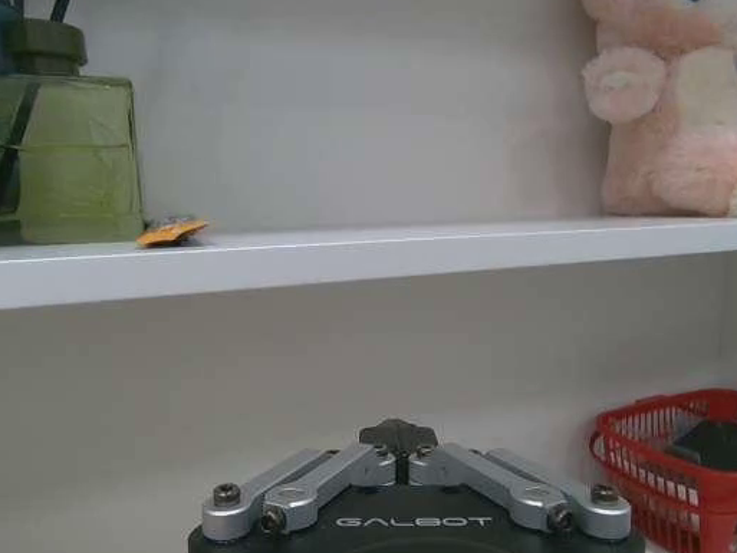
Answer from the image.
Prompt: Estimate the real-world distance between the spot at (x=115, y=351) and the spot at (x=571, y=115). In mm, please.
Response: Approximately 482 mm

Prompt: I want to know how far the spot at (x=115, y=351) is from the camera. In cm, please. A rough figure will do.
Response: Approximately 43 cm

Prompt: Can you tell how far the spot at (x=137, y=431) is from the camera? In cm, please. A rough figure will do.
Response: Approximately 45 cm

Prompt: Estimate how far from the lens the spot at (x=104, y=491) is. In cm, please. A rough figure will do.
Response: Approximately 44 cm

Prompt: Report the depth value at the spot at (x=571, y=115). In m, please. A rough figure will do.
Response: Approximately 0.58 m

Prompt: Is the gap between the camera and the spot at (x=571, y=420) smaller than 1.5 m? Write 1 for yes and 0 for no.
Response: 1

